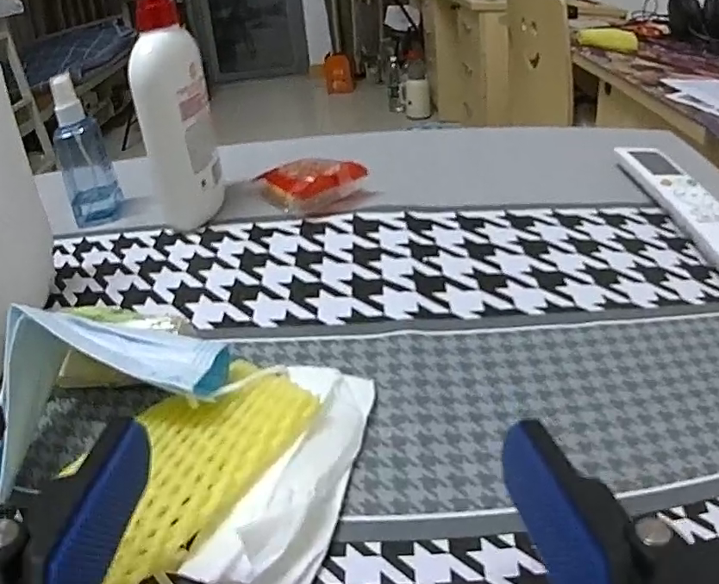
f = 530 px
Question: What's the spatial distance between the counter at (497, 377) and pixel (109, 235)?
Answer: approx. 30.8 cm

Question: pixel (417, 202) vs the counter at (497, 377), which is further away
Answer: pixel (417, 202)

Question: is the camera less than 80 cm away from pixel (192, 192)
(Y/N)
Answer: Y

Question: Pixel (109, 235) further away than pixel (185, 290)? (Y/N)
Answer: Y

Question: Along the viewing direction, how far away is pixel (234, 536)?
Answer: approx. 16.7 cm

